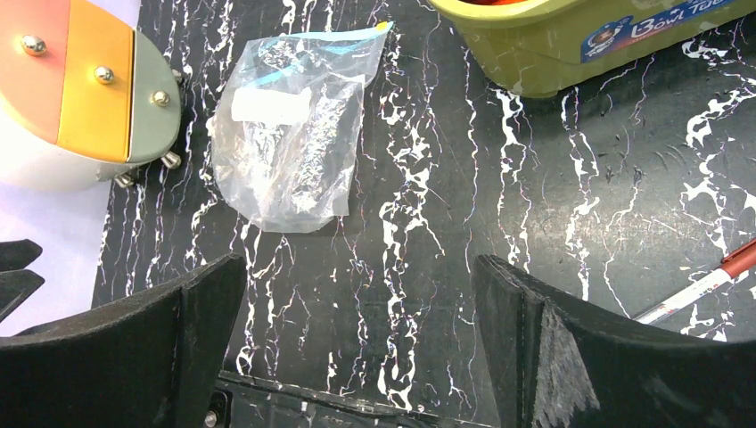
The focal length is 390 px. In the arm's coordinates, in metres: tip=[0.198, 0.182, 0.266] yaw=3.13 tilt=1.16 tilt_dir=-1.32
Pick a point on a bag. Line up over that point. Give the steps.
Bag: pixel (284, 125)
Where the gripper would land: (497, 284)
Error right in the picture ≈ -0.212 m
Error up in the picture ≈ 0.183 m
Picture right, in the arm's axes = (cos(yaw), sin(yaw)) = (cos(3.13), sin(3.13)) = (-1.000, 0.012)
Picture up, in the arm's axes = (-sin(yaw), cos(yaw)) = (-0.012, -1.000)
Move = error right · picture right + error up · picture up = -0.212 · (-1.000, 0.012) + 0.183 · (-0.012, -1.000) = (0.210, -0.186) m
Goal = tip + move = (0.198, 0.182) + (0.210, -0.186) = (0.408, -0.004) m
Distance to move = √(0.210² + (-0.186)²) = 0.281 m
Lined up already (within 0.02 m)? 0.281 ≥ 0.02, so no
